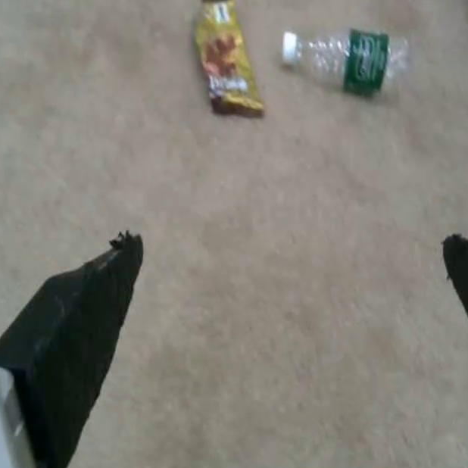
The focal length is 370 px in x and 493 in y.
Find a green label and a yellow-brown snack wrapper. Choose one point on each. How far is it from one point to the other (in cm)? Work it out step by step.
Green label: at (368, 46), depth ≈ 48.9 cm
Yellow-brown snack wrapper: at (219, 35), depth ≈ 52.8 cm
Offset across the image ≈ 20.6 cm
Depth offset = 52.8 - 48.9 = 3.9 cm
Straight-line distance = √(offset across the image² + depth offset²) = √(20.6² + 3.9²) = 21.0 cm
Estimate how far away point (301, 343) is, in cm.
32.9
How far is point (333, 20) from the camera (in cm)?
62.6
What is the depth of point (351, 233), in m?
0.401
